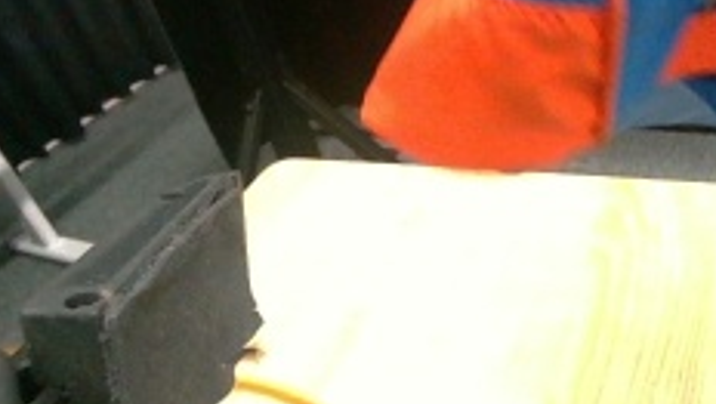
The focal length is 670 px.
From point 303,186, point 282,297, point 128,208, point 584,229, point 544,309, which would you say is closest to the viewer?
point 544,309

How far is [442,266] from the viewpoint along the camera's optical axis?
20.19 inches

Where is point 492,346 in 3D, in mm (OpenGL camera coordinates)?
(89, -96, -436)

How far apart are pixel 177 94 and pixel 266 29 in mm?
1129

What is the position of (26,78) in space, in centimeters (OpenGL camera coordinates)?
(-106.1, 40.1, -230.8)

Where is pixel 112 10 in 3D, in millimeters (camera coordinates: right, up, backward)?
(-867, 687, -2513)

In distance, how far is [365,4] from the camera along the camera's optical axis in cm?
146.9

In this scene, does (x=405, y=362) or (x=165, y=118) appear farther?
(x=165, y=118)

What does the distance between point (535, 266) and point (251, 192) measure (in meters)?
0.30

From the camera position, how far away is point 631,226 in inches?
19.25

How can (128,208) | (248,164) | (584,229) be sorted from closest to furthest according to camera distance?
(584,229) < (248,164) < (128,208)

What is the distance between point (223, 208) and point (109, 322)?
0.03 m

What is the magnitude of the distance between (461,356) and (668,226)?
187mm

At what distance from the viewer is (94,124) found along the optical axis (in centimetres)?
254.1

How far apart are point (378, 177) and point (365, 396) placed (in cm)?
25.1

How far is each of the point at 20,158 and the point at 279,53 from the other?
47.22 inches

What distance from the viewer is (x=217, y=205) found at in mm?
95

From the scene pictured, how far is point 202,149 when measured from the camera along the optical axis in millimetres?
2164

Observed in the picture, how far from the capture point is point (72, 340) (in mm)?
70

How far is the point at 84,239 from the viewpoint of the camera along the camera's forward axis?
75.03 inches

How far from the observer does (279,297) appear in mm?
536

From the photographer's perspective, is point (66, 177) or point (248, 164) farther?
point (66, 177)

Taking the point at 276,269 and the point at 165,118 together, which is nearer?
the point at 276,269
